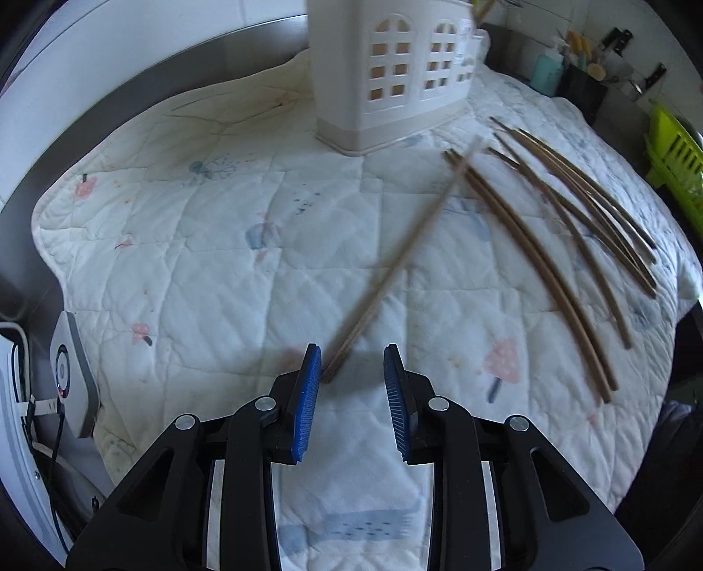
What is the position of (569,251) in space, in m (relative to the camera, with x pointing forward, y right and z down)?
(0.164, 0.172, -0.026)

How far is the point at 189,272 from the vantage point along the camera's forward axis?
0.507 ft

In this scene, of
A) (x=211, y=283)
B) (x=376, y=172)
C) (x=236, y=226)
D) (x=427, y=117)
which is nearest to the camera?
(x=211, y=283)

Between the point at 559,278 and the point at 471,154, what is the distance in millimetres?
136

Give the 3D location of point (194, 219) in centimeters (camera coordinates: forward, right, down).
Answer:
(17.6, -12.1, -4.9)

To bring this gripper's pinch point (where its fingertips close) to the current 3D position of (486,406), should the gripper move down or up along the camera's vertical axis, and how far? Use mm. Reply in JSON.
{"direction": "down", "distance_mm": 28}

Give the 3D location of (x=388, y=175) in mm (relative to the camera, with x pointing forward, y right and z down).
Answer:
(194, 26, -82)

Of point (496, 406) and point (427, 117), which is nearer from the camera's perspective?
point (496, 406)

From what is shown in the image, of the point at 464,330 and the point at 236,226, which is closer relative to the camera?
the point at 464,330

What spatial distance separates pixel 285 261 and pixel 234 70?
0.723 feet

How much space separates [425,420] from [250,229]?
0.154 meters

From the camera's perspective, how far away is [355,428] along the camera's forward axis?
114 mm

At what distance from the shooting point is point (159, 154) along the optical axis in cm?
18.9

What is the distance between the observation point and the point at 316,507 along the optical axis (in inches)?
3.70

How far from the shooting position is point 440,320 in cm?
14.0

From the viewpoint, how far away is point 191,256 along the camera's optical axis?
6.33 inches

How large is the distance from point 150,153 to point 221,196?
108mm

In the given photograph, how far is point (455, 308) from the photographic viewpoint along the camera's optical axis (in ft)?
0.469

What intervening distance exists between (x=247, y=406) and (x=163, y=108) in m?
0.260

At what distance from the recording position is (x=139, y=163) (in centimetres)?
17.9

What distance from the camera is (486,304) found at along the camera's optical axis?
144 millimetres

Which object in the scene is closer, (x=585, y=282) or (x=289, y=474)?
(x=289, y=474)

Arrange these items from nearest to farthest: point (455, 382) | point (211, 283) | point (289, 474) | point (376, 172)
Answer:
point (289, 474) → point (455, 382) → point (211, 283) → point (376, 172)

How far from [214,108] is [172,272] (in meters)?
0.170

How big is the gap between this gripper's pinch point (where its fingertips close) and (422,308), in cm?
4.4

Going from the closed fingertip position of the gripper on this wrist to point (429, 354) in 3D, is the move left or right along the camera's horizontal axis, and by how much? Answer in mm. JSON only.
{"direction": "right", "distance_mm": 38}

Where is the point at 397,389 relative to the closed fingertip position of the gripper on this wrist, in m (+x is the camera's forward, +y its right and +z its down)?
(-0.039, 0.016, 0.003)
